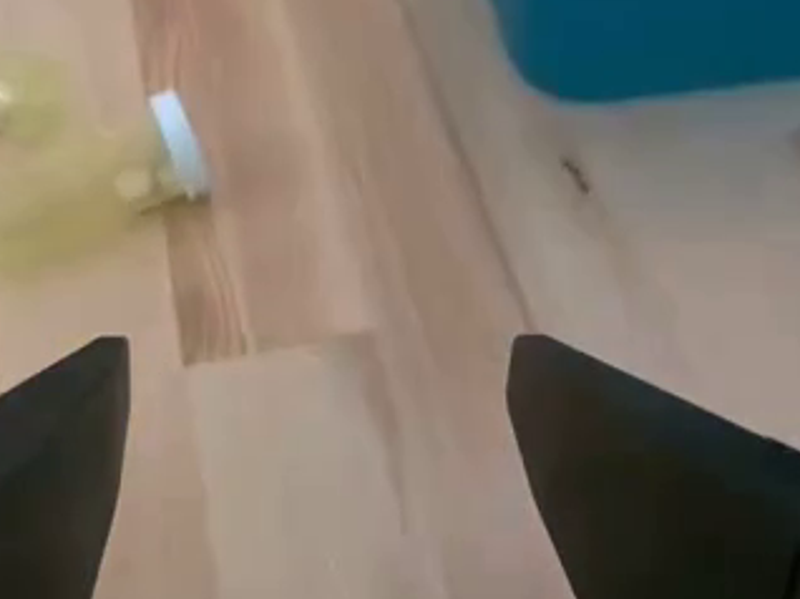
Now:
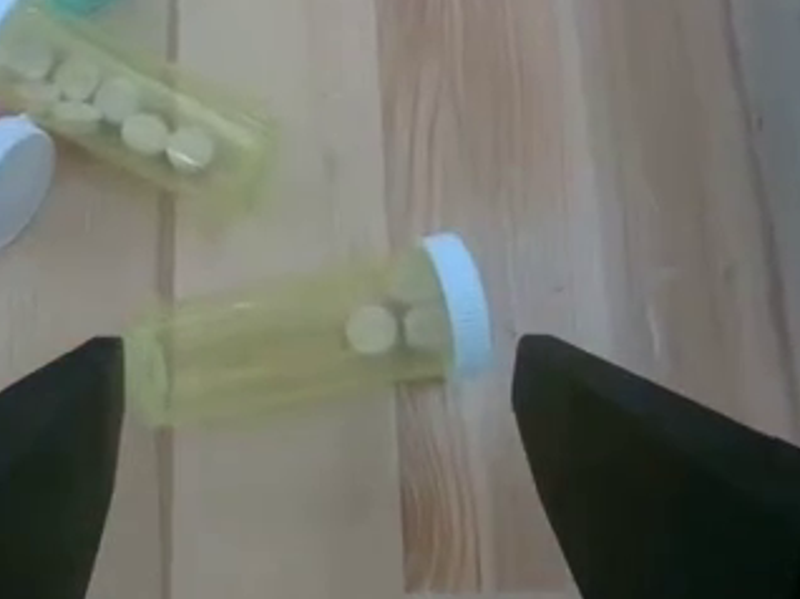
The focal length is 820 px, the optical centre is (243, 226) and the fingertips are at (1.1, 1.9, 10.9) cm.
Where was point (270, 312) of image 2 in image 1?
[62, 189]
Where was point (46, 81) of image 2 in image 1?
out of view
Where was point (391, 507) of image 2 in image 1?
[167, 306]
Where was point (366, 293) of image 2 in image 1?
[125, 159]
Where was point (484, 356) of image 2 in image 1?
[198, 168]
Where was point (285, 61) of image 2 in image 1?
[66, 41]
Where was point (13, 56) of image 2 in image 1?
out of view
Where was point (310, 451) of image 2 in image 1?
[101, 277]
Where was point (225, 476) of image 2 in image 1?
[36, 304]
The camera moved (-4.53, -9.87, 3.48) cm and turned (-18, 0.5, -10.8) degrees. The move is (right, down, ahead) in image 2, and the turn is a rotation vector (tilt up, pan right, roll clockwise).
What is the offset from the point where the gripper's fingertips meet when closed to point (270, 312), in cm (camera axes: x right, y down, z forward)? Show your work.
Same point in image 1: (62, 189)
Lens distortion: small
Without the rotation = (62, 189) rotated by (18, -0.5, 10.8) degrees = (77, -119)
Parallax in y = -119 - 312 = -431 px
Pixels from centre = -119 - 226 = -345 px
Depth = (focal length * move down - pixels from centre * move ahead) / parallax = (820 * (-9.87) - (-345) * 3.48) / (-431) = (-8093.4 - (-1200.6)) / (-431) = -6892.8 / (-431) = 16.0 cm
Right of the camera = (x - centre x) * depth / focal length = (270 - 243) * 16.0 / 820 = 0.5 cm
Down from the camera = (y - centre y) * depth / focal length = (312 - 226) * 16.0 / 820 = 1.7 cm
From the fingertips = (right, down, depth) - fingertips = (0.5, 1.7, 16.0) - (1.1, 1.9, 10.9) = (-0.6, -0.2, 5.1) cm
Between the fingers? no
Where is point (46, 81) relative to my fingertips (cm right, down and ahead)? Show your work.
Same point in image 1: out of view, so can't triangulate
Depth by eye: about 16.8 cm
Right of the camera = (x - centre x) * depth / focal length = (46 - 243) * 16.8 / 820 = -4.0 cm
Down from the camera = (y - centre y) * depth / focal length = (81 - 226) * 16.8 / 820 = -3.0 cm
From the fingertips = (right, down, depth) - fingertips = (-4.0, -3.0, 16.8) - (1.1, 1.9, 10.9) = (-5.1, -4.9, 5.9) cm
Between the fingers? no
